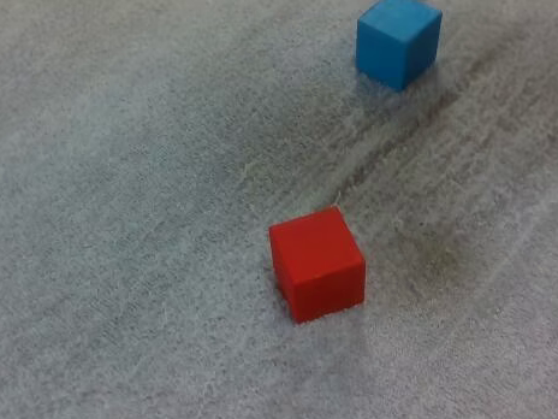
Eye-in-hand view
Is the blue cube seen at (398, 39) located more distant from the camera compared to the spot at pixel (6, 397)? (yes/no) Yes.
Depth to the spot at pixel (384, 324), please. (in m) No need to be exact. Roughly 0.36 metres from the viewpoint.
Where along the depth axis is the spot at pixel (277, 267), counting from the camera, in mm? 376 millimetres from the camera.
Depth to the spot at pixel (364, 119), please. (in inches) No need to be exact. The camera is 18 inches from the spot at pixel (364, 119).
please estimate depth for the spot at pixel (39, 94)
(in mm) I'd say 477 millimetres.
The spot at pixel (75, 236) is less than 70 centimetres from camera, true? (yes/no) Yes.
